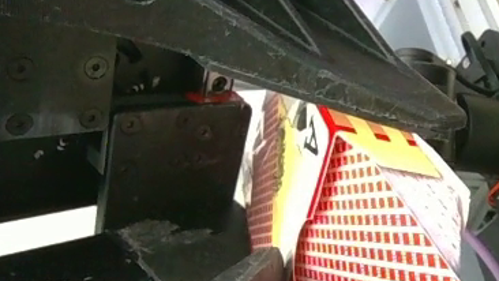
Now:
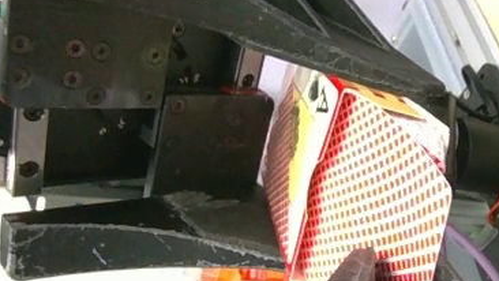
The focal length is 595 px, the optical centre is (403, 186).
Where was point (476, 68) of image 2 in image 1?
[477, 35]
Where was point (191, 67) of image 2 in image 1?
[148, 70]
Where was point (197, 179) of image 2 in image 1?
[152, 203]
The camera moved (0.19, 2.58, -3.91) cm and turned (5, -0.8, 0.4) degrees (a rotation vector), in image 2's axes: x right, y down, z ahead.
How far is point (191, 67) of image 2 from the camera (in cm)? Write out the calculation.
In image 1: (148, 70)
Lens distortion: small
With the camera's turn undone = (148, 70) rotated by (-5, 0.8, -0.4) degrees = (160, 125)
Parallax in y = 125 - 67 = 58 px
Pixels from centre = 125 - 186 = -61 px
Depth = (focal length · move down - pixels from centre · move ahead) / parallax = (595 · 2.58 - (-61) · (-3.91)) / 58 = (1535.1 - 238.51) / 58 = 1296.59 / 58 = 22.4 cm
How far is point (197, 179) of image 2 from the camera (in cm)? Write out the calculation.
In image 1: (152, 203)
Lens distortion: small
With the camera's turn undone = (152, 203) rotated by (-5, 0.8, -0.4) degrees = (160, 257)
Parallax in y = 257 - 179 = 78 px
Pixels from centre = 257 - 186 = 71 px
Depth = (focal length · move down - pixels from centre · move ahead) / parallax = (595 · 2.58 - 71 · (-3.91)) / 78 = (1535.1 - (-277.61)) / 78 = 1812.71 / 78 = 23.2 cm
